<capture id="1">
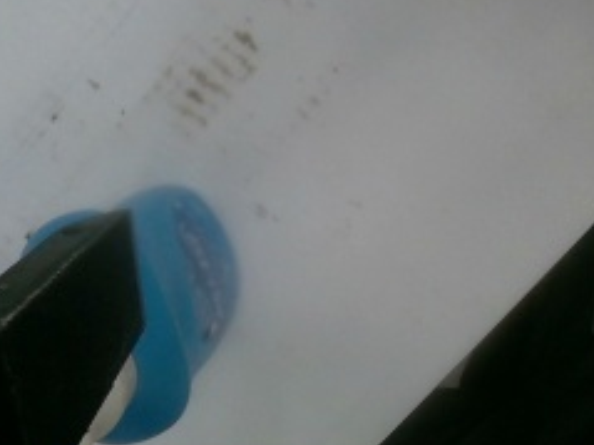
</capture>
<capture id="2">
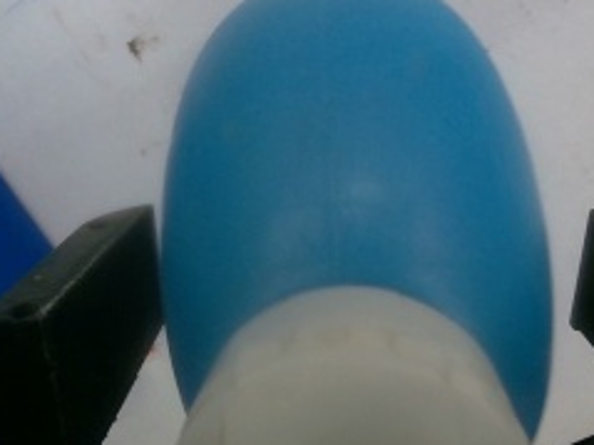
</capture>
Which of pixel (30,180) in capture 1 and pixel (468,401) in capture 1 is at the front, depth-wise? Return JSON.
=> {"value": "pixel (30,180) in capture 1"}
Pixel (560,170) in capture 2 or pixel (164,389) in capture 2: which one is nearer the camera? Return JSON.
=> {"value": "pixel (560,170) in capture 2"}
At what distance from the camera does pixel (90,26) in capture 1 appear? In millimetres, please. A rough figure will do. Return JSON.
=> {"value_mm": 326}
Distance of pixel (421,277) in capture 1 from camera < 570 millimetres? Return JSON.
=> {"value": true}
